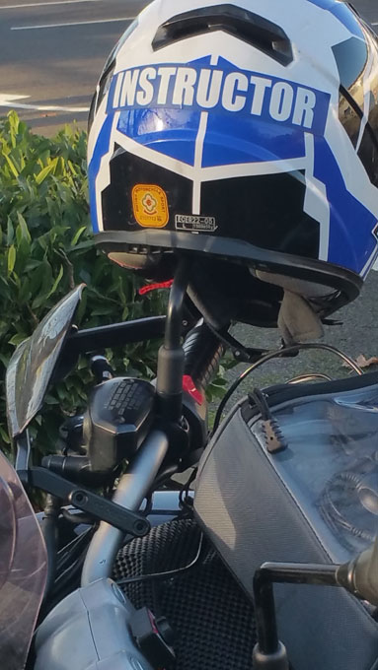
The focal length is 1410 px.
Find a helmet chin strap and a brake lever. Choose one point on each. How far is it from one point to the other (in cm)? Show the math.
Helmet chin strap: pixel (297, 307), depth ≈ 159.3 cm
Brake lever: pixel (87, 501), depth ≈ 136.9 cm
Offset across the image ≈ 29.2 cm
Depth offset = 159.3 - 136.9 = 22.4 cm
Straight-line distance = √(offset across the image² + depth offset²) = √(29.2² + 22.4²) = 36.8 cm
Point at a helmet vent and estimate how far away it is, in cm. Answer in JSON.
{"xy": [230, 26], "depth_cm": 149.0}
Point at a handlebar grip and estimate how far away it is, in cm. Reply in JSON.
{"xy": [202, 355], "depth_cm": 160.5}
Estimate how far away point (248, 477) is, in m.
1.369
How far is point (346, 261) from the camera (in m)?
1.553
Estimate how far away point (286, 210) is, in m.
1.495
